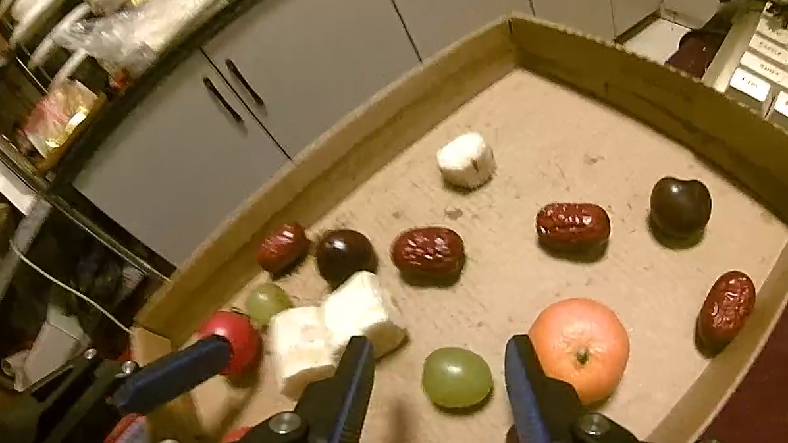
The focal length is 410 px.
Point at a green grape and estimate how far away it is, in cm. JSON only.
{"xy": [458, 377], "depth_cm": 13.3}
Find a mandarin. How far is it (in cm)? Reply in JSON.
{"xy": [581, 347], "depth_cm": 11.8}
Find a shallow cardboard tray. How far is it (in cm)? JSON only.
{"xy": [639, 76], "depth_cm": 16.4}
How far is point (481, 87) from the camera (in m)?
0.232
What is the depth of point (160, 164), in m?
0.652
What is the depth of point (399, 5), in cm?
75.6
